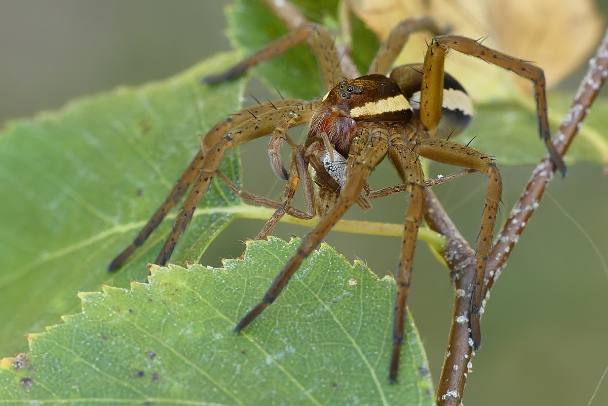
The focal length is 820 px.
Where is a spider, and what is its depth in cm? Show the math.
Pixel: (356, 149)
Edges: (112, 263), (542, 91)
Size in the image = √((542 − 112)² + (263 − 91)²) = 463 px
True size ≈ 3.9 cm
Distance from the camera = focal length × true size ÷ size in the image = 820 × 3.9 ÷ 463 = 6.9 cm
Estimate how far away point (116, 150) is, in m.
0.082
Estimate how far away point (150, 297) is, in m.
0.058
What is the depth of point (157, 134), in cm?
8.2
